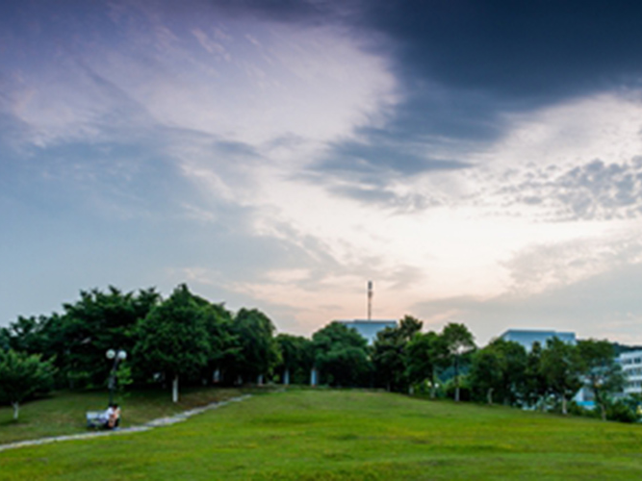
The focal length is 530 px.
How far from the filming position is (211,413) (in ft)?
144

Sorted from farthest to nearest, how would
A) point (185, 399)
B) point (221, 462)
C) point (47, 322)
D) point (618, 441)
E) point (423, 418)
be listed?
point (47, 322) → point (185, 399) → point (423, 418) → point (618, 441) → point (221, 462)

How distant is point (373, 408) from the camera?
5056cm

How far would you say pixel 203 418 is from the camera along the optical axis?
38.9 m

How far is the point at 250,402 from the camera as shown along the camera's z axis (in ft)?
176

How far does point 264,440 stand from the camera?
2491 centimetres

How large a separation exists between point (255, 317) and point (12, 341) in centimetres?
2821

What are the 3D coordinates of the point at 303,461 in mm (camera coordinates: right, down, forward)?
(-612, 7797, 18682)

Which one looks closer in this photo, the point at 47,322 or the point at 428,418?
the point at 428,418

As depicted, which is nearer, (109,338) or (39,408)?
(39,408)

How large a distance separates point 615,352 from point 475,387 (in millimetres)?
18471

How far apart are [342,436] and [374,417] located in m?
14.9

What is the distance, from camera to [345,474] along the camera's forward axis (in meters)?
16.1

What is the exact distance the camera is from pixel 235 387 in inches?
2898

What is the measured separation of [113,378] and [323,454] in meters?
20.9

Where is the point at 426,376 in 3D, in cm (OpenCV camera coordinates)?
(1470, 1896, 7363)

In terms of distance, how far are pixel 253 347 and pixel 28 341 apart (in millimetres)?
25957

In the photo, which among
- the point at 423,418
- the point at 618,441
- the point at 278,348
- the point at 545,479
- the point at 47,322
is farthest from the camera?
the point at 278,348

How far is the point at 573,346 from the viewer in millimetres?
56083

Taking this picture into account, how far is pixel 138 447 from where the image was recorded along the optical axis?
22565mm

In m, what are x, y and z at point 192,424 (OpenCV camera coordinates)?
(-8.24, 11.88, 34.11)

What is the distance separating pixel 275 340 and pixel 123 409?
1505 inches
